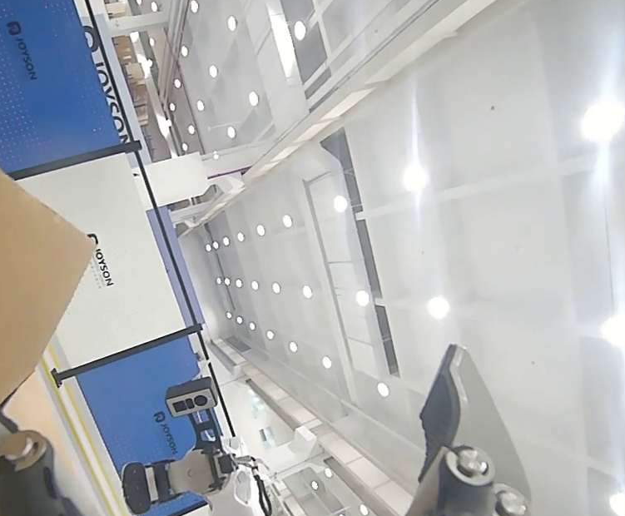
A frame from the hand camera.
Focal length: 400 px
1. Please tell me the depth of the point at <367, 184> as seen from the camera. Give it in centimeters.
It's about 644.1 cm away.
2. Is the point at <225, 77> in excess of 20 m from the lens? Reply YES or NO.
NO
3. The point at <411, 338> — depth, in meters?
That's 6.389 m.
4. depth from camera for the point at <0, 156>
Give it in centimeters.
Its depth is about 249.7 cm.
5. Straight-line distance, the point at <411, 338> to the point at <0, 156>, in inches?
Approximately 223.0 in.
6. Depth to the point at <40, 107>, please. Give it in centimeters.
Maybe 258.1 cm.
